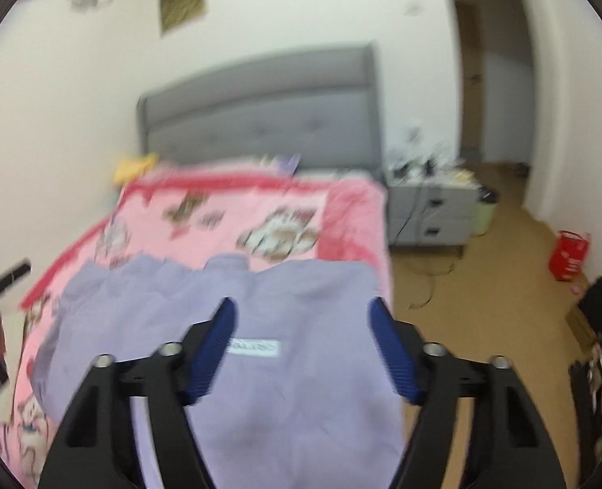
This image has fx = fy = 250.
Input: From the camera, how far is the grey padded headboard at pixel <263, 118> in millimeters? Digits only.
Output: 1134
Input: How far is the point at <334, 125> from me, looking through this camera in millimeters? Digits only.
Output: 1083
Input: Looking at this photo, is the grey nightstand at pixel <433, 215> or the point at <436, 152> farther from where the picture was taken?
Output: point at <436, 152>
